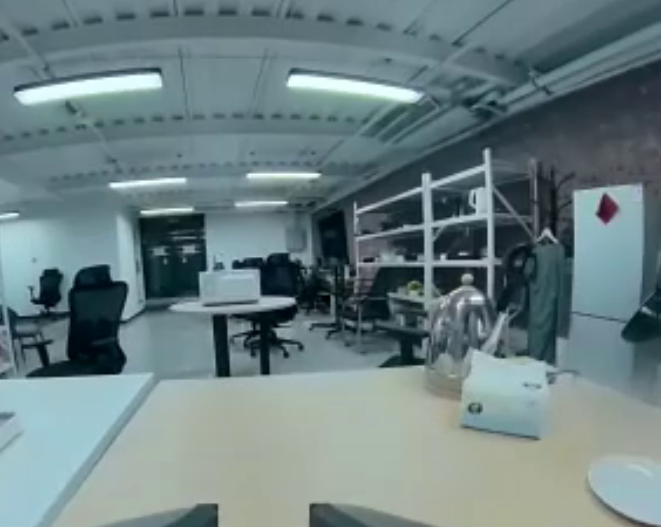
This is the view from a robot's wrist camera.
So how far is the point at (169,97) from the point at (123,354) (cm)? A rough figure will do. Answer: 274 cm.
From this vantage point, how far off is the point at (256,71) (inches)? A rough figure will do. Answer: 125 in.
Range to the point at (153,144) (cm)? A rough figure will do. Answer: 427 cm.
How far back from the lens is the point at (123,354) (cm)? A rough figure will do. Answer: 200 cm.
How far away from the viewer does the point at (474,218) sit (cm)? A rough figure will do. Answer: 332 cm.
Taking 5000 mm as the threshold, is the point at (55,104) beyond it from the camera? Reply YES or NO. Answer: NO.
